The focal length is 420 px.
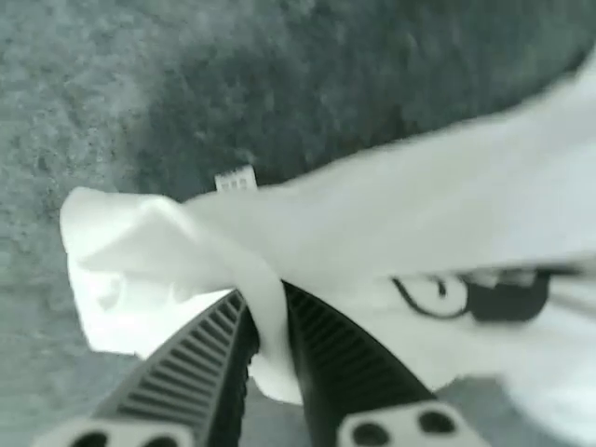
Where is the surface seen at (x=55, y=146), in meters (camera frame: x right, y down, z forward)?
(-0.089, -0.029, 0.155)

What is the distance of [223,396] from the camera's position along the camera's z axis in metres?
0.086

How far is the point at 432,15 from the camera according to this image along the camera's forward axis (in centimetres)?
14.1

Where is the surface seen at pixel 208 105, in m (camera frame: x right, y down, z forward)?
(-0.032, -0.043, 0.151)

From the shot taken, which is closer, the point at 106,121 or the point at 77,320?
the point at 106,121

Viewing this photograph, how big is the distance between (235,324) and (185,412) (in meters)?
0.031

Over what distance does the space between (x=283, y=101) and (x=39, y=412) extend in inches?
7.66

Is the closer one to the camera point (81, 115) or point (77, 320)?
point (81, 115)

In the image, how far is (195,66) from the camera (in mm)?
145

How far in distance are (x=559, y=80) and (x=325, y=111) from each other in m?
0.085

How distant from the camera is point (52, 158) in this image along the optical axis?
15.7 cm

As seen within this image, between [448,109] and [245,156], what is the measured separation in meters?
0.077

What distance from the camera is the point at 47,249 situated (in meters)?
0.172

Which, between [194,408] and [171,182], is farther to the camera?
[171,182]

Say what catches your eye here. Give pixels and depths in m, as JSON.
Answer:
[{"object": "small sewn tag", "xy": [234, 180], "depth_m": 0.162}]

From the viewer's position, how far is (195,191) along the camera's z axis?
0.538 ft

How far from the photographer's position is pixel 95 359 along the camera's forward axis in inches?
7.77

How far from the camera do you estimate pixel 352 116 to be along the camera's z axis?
0.507 feet
